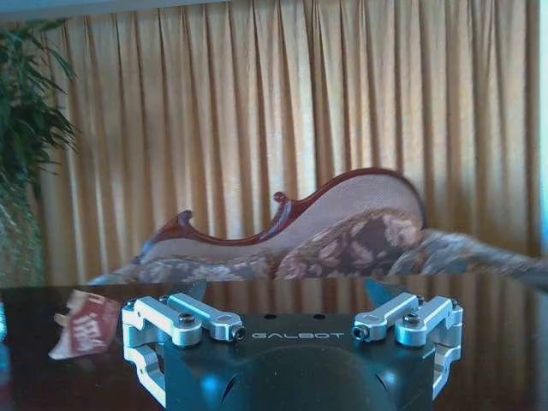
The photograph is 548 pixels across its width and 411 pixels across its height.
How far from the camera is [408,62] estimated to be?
2369mm

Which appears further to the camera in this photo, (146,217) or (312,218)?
(146,217)

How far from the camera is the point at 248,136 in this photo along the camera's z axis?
96.81 inches

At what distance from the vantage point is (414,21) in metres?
2.345

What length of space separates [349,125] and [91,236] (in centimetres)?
215.4

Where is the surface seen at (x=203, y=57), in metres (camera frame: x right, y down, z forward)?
(-0.489, -1.101, 2.444)

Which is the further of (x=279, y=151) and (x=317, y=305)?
(x=279, y=151)

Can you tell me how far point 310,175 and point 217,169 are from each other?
686 millimetres

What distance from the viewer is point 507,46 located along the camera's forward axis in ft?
7.577

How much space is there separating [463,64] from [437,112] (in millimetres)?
371

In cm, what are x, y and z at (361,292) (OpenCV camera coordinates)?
(17.9, 16.6, 65.6)

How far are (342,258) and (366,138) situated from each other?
1.155m

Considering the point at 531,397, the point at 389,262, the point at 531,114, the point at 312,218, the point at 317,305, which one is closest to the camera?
the point at 531,397

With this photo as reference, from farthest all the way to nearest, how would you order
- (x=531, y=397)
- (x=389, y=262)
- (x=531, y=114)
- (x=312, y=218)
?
(x=531, y=114), (x=312, y=218), (x=389, y=262), (x=531, y=397)

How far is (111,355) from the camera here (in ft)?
1.512

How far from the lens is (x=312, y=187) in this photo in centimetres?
238.5

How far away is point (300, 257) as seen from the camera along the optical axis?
166.2 cm

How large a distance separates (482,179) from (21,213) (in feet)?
9.897

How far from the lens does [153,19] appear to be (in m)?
2.449

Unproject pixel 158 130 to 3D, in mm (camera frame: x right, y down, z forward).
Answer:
(-836, -582, 2513)

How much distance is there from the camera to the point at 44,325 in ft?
1.902

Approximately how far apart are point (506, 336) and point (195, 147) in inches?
91.01
